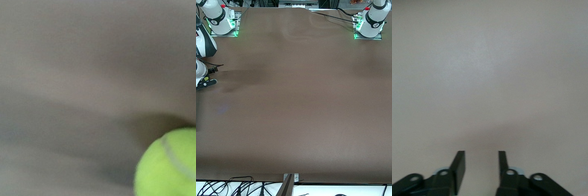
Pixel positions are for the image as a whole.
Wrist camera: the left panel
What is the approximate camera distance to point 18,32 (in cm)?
12.1

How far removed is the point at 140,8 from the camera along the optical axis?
117 millimetres

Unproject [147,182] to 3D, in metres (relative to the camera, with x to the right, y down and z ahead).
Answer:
(0.024, 0.041, 0.136)

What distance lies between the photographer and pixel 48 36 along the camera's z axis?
12.2 centimetres

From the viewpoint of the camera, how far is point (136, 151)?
0.154m

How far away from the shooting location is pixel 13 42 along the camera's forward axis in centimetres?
12.3

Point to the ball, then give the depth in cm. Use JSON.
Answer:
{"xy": [190, 182], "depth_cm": 12.8}

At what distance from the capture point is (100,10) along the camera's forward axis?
0.117m

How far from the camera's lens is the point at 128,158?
156mm

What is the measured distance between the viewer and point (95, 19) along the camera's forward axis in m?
0.119
